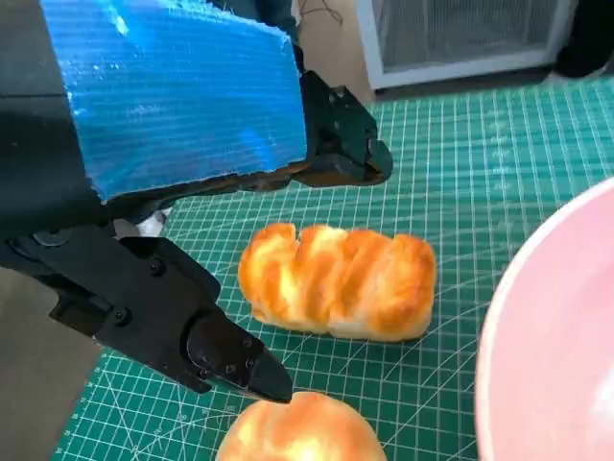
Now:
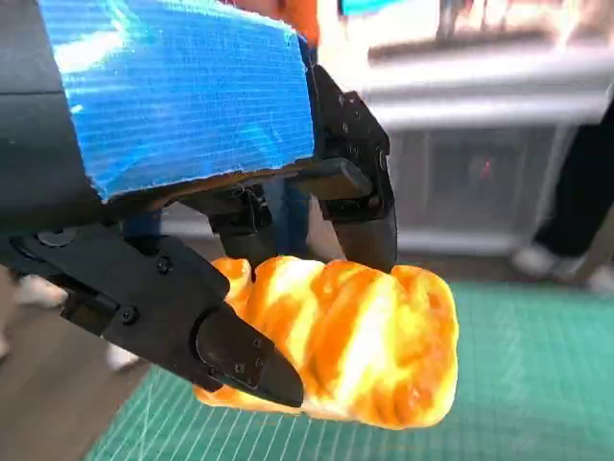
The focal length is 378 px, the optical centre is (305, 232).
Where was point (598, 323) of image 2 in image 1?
[586, 109]
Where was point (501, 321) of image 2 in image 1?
[486, 125]
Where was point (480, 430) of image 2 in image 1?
[459, 225]
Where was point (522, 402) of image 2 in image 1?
[501, 195]
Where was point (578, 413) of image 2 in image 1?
[553, 195]
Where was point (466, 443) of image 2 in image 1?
[447, 237]
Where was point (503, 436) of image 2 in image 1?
[480, 226]
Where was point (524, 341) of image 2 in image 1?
[508, 140]
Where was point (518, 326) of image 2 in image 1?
[503, 127]
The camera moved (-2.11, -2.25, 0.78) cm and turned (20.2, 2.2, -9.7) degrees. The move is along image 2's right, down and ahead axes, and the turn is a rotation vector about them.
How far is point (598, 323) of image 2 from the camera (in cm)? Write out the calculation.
Same point in image 1: (586, 109)
Lens distortion: small
Without the rotation = (586, 109) rotated by (-20.2, -2.2, 9.7) degrees = (561, 292)
Disparity in x = 561 - 598 = -37 px
Pixels from centre = 561 - 305 = 256 px
Depth = (focal length * move right - pixels from centre * move ahead) / disparity = (378 * (-2.11) - 256 * 0.78) / (-37) = (-797.58 - 199.68) / (-37) = -997.26 / (-37) = 27.0 cm
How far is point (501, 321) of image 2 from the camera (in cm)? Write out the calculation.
Same point in image 1: (486, 125)
Lens distortion: small
Without the rotation = (486, 125) rotated by (-20.2, -2.2, 9.7) degrees = (468, 290)
Disparity in x = 468 - 501 = -33 px
Pixels from centre = 468 - 305 = 163 px
Depth = (focal length * move right - pixels from centre * move ahead) / disparity = (378 * (-2.11) - 163 * 0.78) / (-33) = (-797.58 - 127.14) / (-33) = -924.72 / (-33) = 28.0 cm
